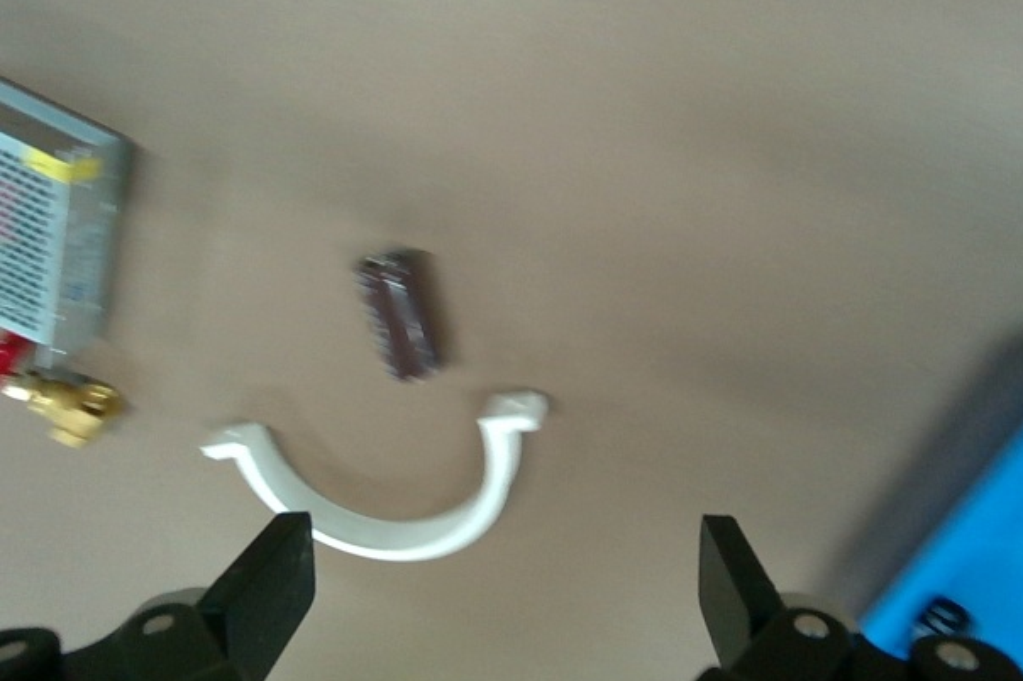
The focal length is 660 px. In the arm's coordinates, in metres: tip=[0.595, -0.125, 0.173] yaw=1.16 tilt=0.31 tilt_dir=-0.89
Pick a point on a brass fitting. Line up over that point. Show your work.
Brass fitting: at (60, 407)
Where the gripper would land: (577, 300)
Offset right in the picture ≈ -0.304 m
Offset up in the picture ≈ -0.070 m
Picture right, in the arm's axes = (cos(yaw), sin(yaw)) = (cos(1.16), sin(1.16)) = (0.399, 0.917)
Picture up, in the arm's axes = (-sin(yaw), cos(yaw)) = (-0.917, 0.399)
Move = offset right × picture right + offset up × picture up = -0.304 × (0.399, 0.917) + (-0.070) × (-0.917, 0.399) = (-0.057, -0.307) m
New position = tip + move = (0.595, -0.125) + (-0.057, -0.307) = (0.538, -0.432) m
Distance to move = √((-0.057)² + (-0.307)²) = 0.312 m
Lined up before moving (within 0.02 m)? 0.312 ≥ 0.02, so no
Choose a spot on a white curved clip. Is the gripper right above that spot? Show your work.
White curved clip: at (393, 539)
Where the gripper would land: (577, 300)
Offset right in the picture ≈ -0.111 m
Offset up in the picture ≈ -0.154 m
Picture right, in the arm's axes = (cos(yaw), sin(yaw)) = (cos(1.16), sin(1.16)) = (0.399, 0.917)
Picture up, in the arm's axes = (-sin(yaw), cos(yaw)) = (-0.917, 0.399)
Move = offset right × picture right + offset up × picture up = -0.111 × (0.399, 0.917) + (-0.154) × (-0.917, 0.399) = (0.097, -0.163) m
New position = tip + move = (0.595, -0.125) + (0.097, -0.163) = (0.692, -0.288) m
Distance to move = √(0.097² + (-0.163)²) = 0.190 m
Lined up (within 0.02 m)? 0.190 ≥ 0.02, so no
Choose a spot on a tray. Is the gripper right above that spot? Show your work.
Tray: at (1000, 549)
Where the gripper would land: (577, 300)
Offset right in the picture ≈ 0.223 m
Offset up in the picture ≈ -0.134 m
Picture right, in the arm's axes = (cos(yaw), sin(yaw)) = (cos(1.16), sin(1.16)) = (0.399, 0.917)
Picture up, in the arm's axes = (-sin(yaw), cos(yaw)) = (-0.917, 0.399)
Move = offset right × picture right + offset up × picture up = 0.223 × (0.399, 0.917) + (-0.134) × (-0.917, 0.399) = (0.212, 0.151) m
New position = tip + move = (0.595, -0.125) + (0.212, 0.151) = (0.807, 0.026) m
Distance to move = √(0.212² + 0.151²) = 0.260 m
Lined up (within 0.02 m)? 0.260 ≥ 0.02, so no
